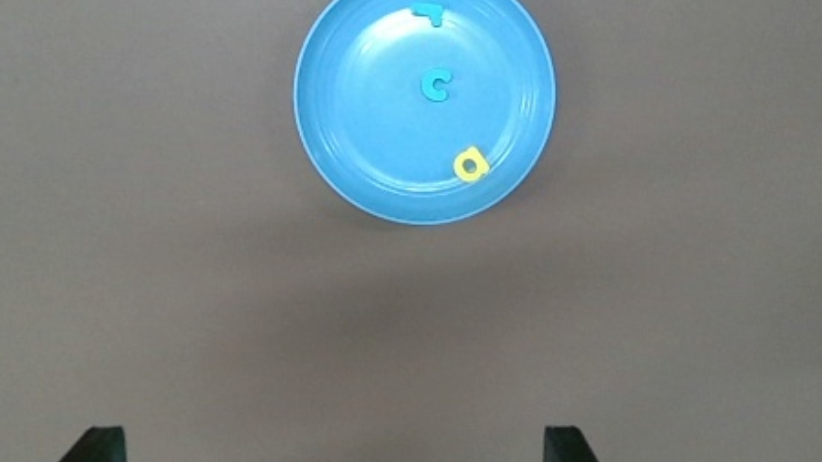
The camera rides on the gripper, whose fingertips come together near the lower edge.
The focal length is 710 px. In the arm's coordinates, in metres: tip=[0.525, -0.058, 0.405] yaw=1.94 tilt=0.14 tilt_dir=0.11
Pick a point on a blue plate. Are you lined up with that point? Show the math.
Blue plate: at (368, 121)
Going straight down, the gripper lands at: (386, 140)
Gap right in the picture: about -0.014 m
Gap up in the picture: about 0.015 m
Picture right, in the arm's axes = (cos(yaw), sin(yaw)) = (cos(1.94), sin(1.94)) = (-0.361, 0.933)
Picture up, in the arm's axes = (-sin(yaw), cos(yaw)) = (-0.933, -0.361)
Move = gap right * picture right + gap up * picture up = -0.014 * (-0.361, 0.933) + 0.015 * (-0.933, -0.361) = (-0.009, -0.018) m
Target = tip + move = (0.525, -0.058) + (-0.009, -0.018) = (0.516, -0.076) m
Length of the move = sqrt((-0.009)^2 + (-0.018)^2) = 0.02012 m
Lined up (within 0.02 m)? 0.02012 >= 0.02, so no
